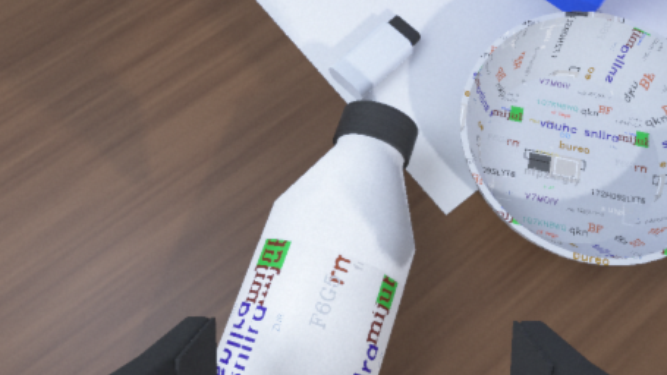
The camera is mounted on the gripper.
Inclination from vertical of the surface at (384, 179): 53°
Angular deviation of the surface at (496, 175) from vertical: 90°
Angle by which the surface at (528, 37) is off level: 70°
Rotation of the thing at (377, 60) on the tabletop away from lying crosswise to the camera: 45°
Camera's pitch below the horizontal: 70°
